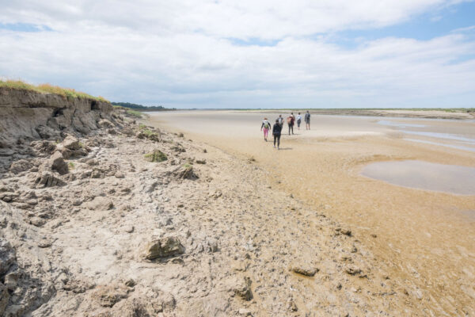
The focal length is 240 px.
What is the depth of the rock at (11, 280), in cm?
289.8
